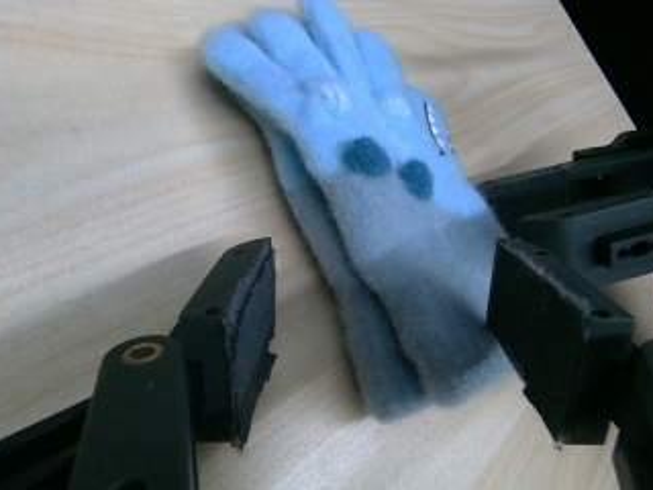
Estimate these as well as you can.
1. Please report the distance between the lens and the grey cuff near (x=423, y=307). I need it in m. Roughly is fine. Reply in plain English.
Roughly 0.11 m.
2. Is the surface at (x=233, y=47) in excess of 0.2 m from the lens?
nope
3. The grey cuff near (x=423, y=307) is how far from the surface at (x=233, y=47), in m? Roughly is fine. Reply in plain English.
roughly 0.09 m
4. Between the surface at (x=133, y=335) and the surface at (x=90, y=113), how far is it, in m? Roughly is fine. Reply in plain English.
~0.05 m
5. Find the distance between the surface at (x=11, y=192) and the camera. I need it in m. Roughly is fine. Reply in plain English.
About 0.09 m from the camera.
